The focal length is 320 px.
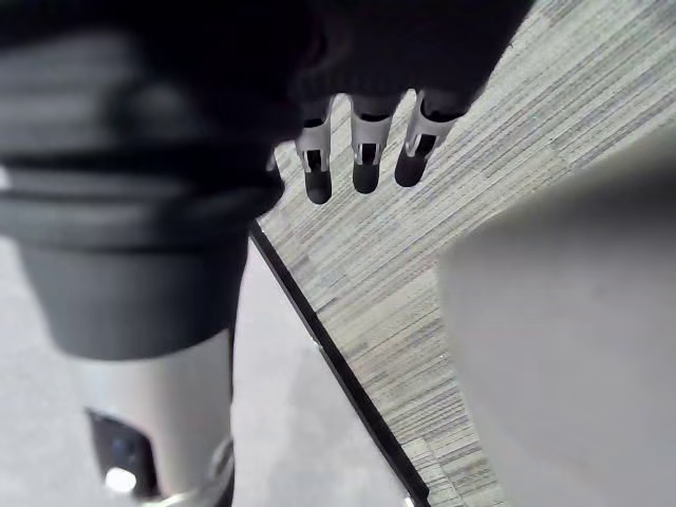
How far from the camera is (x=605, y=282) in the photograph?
7.9cm

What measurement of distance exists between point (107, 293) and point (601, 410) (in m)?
0.11

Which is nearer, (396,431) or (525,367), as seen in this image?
(525,367)

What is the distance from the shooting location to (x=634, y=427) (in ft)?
0.24

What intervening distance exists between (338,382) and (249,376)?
23.9 cm

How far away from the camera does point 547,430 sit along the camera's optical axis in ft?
0.29

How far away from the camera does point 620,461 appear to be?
76 mm

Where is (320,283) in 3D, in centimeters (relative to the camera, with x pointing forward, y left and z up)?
(74.0, 2.0, -4.1)

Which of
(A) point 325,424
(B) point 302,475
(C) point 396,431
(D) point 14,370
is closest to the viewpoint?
(D) point 14,370

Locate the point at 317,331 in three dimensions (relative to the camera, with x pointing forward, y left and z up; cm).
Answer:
(73.3, 2.7, -14.9)

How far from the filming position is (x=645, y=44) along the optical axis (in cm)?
47.1

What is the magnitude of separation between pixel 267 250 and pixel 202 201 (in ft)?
2.49

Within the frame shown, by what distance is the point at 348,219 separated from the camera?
2.314ft

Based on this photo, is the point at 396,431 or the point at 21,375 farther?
the point at 396,431

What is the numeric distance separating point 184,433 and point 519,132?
0.66m

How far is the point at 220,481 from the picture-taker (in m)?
0.07

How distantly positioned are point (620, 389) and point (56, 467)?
406 millimetres

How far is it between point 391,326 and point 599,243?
0.60 meters

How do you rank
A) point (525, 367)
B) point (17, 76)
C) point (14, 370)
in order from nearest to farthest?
point (17, 76)
point (525, 367)
point (14, 370)

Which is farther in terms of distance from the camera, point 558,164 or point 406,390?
point 406,390

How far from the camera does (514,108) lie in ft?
1.82

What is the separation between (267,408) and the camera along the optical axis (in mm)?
505

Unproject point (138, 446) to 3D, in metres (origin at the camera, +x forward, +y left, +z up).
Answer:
(0.059, 0.035, -0.033)
